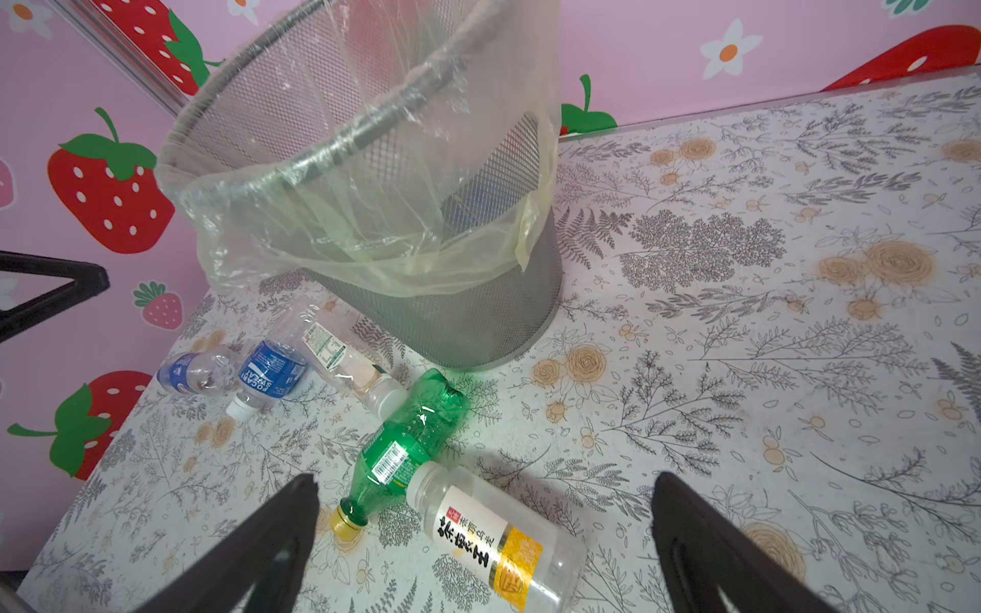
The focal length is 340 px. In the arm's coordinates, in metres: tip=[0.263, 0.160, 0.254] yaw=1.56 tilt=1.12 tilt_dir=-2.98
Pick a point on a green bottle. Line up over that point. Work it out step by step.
Green bottle: at (406, 443)
Spot straight below the gripper: (575, 537)
Error right in the image ≈ -0.139 m
Error up in the image ≈ 0.071 m
Image right, in the arm's axes = (cos(yaw), sin(yaw)) = (cos(1.56), sin(1.56)) = (0.011, 1.000)
Image up, in the arm's axes = (-sin(yaw), cos(yaw)) = (-1.000, 0.011)
Move = error right × image right + error up × image up = -0.139 × (0.011, 1.000) + 0.071 × (-1.000, 0.011) = (-0.073, -0.138) m
Target = tip + move = (0.263, 0.160) + (-0.073, -0.138) = (0.190, 0.022) m
Length of the move = √((-0.073)² + (-0.138)²) = 0.156 m
Lined up to begin with (within 0.02 m)? 0.156 ≥ 0.02, so no
